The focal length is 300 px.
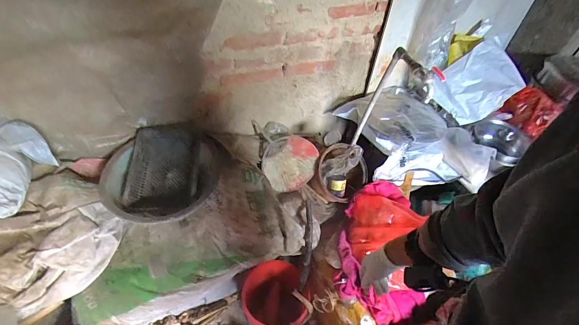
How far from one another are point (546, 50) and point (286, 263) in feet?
5.330

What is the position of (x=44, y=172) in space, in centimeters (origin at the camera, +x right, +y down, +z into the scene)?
(-66.1, 2.6, 80.6)

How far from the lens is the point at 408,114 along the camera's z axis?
118.5 centimetres

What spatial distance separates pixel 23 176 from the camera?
74.5 cm

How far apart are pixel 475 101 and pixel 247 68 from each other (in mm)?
984

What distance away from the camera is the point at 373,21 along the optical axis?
3.847ft

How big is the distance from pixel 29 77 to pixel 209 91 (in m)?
0.463

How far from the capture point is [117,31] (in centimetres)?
72.8

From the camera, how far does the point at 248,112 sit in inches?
45.66

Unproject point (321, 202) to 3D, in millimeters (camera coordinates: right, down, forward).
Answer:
(127, 163, 1201)

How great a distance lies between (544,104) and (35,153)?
1.804 m

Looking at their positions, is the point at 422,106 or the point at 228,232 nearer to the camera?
the point at 228,232

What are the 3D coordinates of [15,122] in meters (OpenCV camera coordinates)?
(-0.702, -0.104, 0.766)

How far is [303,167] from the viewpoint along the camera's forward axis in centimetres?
115.9

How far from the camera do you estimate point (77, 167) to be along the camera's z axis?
0.901 meters

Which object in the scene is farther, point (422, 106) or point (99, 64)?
point (422, 106)

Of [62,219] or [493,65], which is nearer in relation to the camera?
[62,219]

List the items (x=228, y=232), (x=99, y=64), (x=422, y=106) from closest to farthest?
(x=99, y=64)
(x=228, y=232)
(x=422, y=106)

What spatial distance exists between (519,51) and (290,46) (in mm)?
1399

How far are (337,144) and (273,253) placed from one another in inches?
19.04

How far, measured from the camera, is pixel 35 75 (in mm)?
724

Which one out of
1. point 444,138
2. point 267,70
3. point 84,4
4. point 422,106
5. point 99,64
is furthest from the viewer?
point 422,106

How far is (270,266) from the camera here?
3.891 feet
